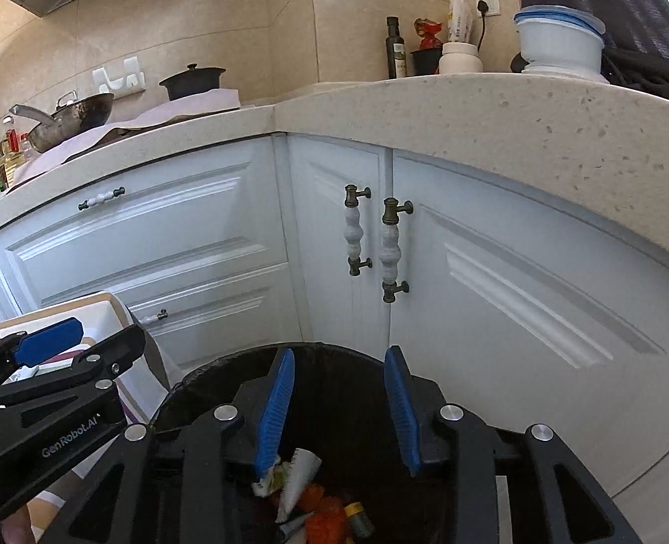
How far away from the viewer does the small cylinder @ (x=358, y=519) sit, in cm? around 26.8 centimetres
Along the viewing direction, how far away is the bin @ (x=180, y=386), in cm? around 26.6 centimetres
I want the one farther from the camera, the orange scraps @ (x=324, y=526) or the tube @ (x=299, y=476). the tube
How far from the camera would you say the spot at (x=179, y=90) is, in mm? around 676 millimetres
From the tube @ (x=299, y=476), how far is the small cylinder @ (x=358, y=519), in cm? around 9.0 centimetres
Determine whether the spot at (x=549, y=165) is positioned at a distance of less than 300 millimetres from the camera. yes
